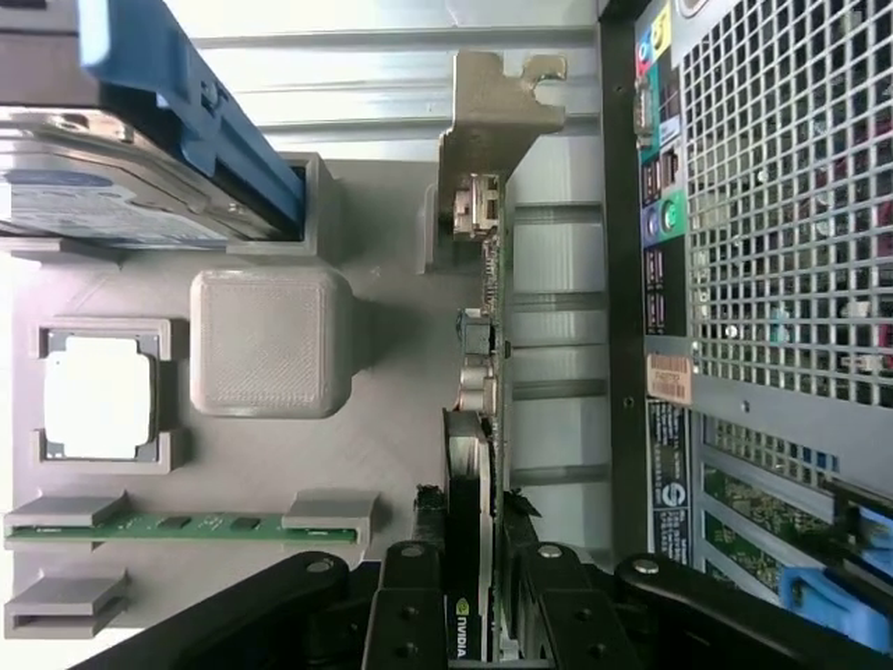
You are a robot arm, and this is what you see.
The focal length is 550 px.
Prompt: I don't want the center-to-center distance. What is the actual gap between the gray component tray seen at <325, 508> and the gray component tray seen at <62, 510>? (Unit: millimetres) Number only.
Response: 72

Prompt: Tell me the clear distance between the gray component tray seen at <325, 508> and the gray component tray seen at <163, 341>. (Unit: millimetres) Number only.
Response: 50

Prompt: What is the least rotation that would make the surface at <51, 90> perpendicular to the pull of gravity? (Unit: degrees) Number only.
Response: 2

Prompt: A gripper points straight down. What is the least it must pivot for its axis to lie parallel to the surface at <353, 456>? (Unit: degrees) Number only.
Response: 89

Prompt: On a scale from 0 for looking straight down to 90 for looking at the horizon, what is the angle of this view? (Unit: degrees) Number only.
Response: 2

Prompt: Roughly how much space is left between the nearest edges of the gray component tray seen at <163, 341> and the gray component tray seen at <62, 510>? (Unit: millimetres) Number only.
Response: 10

